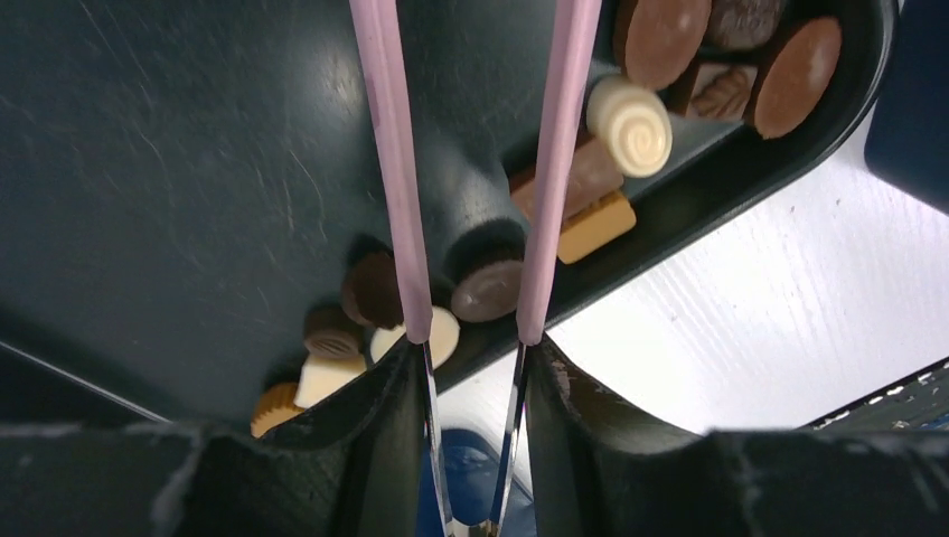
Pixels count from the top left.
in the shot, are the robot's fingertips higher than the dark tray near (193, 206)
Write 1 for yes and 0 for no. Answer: 0
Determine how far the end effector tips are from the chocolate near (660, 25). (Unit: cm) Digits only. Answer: 10.5
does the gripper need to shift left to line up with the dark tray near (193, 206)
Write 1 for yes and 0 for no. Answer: 1
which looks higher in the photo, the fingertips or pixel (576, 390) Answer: the fingertips
